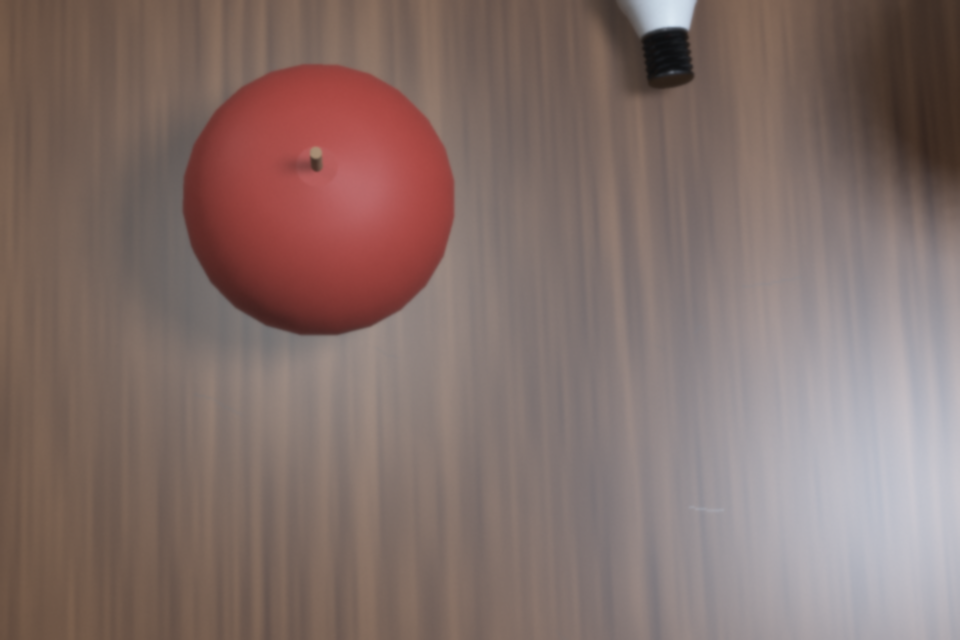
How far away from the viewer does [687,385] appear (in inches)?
16.49

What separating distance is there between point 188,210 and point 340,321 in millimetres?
41

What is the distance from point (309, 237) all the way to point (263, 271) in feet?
0.044

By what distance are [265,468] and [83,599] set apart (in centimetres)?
5.2

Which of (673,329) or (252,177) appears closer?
(252,177)

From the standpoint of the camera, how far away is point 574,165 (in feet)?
1.402

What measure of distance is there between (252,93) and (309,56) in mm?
55

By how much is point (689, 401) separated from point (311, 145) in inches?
4.59

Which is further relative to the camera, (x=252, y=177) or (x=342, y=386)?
(x=342, y=386)

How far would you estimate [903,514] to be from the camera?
0.416 meters

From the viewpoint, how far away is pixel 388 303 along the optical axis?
0.381m

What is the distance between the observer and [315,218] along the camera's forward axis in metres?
0.363

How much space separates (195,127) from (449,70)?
65 millimetres

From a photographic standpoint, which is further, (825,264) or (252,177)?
(825,264)

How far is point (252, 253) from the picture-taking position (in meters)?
0.367

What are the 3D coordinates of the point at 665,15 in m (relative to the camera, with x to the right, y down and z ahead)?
(0.045, -0.074, 0.417)

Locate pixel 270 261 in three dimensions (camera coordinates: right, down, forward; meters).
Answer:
(-0.045, -0.012, 0.367)

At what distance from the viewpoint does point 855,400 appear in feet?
1.381

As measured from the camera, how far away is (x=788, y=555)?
1.354 ft

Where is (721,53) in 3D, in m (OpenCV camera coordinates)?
(0.061, -0.068, 0.435)

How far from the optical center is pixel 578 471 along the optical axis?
0.413 meters
